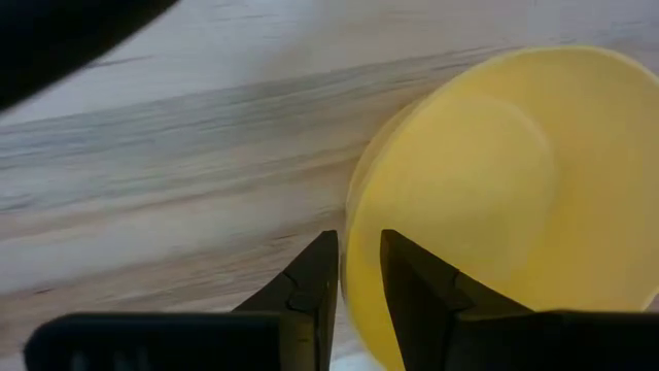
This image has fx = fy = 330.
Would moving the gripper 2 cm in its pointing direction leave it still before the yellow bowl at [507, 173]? yep
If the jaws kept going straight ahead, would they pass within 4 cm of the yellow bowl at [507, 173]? nope
